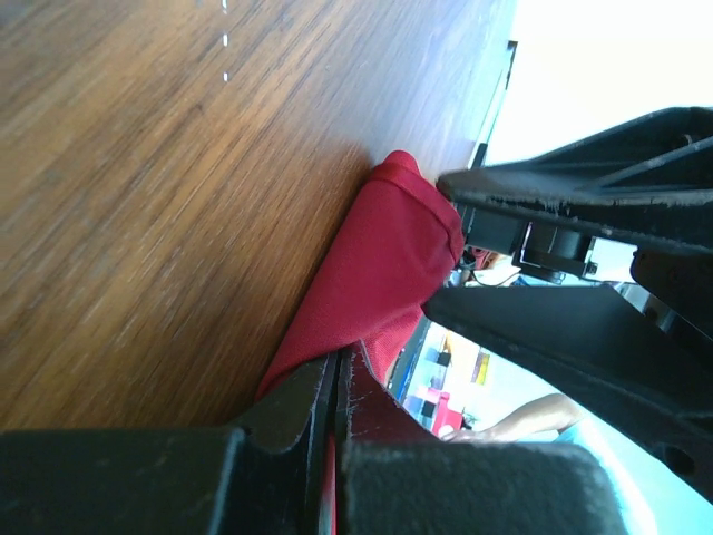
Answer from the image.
From this vantage point, how far off is the red napkin at x=379, y=268? -> 13.2cm, roughly.
What's the z-distance of the surface at x=685, y=476 from the camera? -> I'd estimate 11.2cm.
Give me the depth of the surface at x=292, y=146. -> Looks like 9.8cm.
Guess how far the surface at x=342, y=210 is from the lens. -> I'd estimate 14.0cm.
How much farther off is the surface at x=260, y=62 than the surface at x=446, y=470? -> The gap is 4.6cm.
Please report the distance between the lens and the surface at x=628, y=412. -> Maybe 11.7cm.
Tell me if the surface at x=672, y=354 is beyond 29cm from the camera. Return a boolean. -> False
